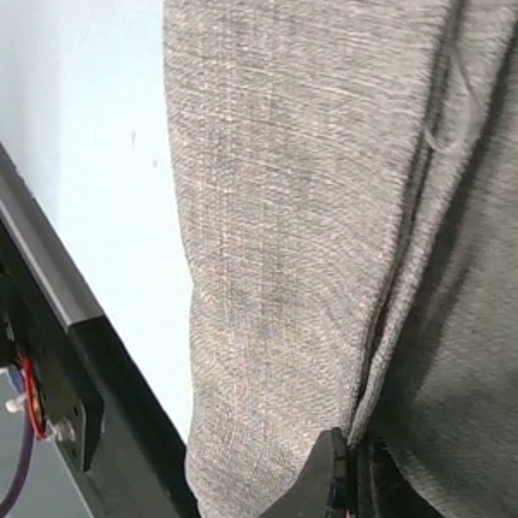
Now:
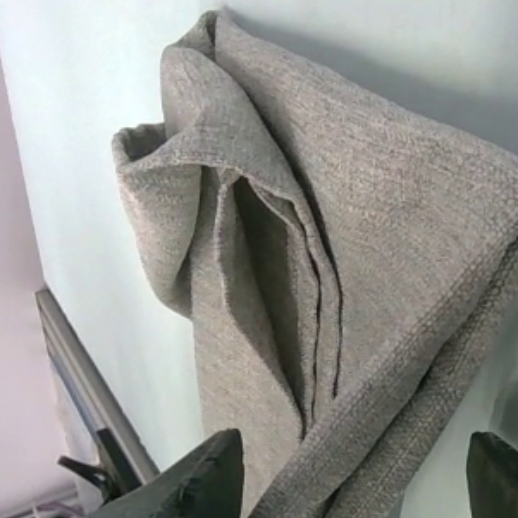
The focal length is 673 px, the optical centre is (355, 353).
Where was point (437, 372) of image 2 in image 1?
moved
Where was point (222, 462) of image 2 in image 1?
on the gripper
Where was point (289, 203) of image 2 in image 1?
out of view
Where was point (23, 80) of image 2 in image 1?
out of view
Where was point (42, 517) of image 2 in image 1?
out of view
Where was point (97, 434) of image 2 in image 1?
out of view
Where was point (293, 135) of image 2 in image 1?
out of view
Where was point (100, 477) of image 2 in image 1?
out of view
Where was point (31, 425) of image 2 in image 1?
out of view
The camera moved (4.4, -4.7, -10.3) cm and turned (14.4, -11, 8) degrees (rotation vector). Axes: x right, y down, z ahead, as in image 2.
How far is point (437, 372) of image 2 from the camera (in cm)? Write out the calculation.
Match in image 1: it moved, so can't triangulate
Depth ≈ 13.5 cm
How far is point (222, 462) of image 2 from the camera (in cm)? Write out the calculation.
Match in image 1: it moves with the camera, so can't triangulate
Depth ≈ 12.5 cm
